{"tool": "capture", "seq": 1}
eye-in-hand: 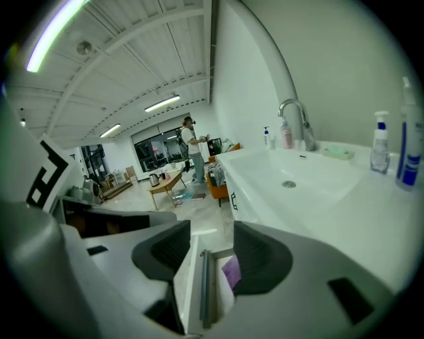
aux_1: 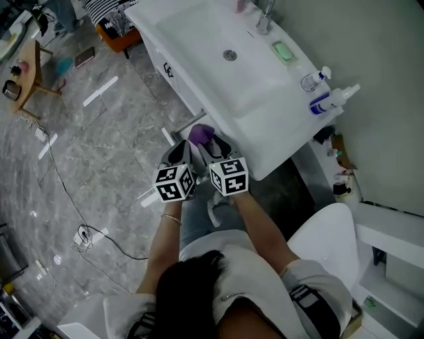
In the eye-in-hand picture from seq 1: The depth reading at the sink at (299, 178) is 0.41 m.
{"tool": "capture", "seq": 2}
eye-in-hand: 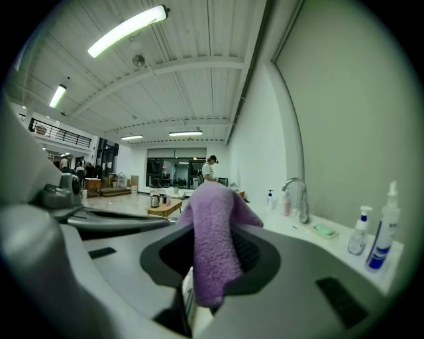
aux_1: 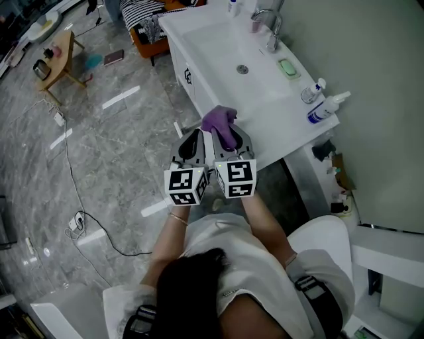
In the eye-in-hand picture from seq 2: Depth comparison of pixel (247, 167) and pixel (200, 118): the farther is pixel (200, 118).
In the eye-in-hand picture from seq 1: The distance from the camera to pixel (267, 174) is 0.57 m.
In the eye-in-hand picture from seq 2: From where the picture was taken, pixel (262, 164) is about 1.18 m away.
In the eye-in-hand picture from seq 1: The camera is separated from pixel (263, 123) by 0.85 m.
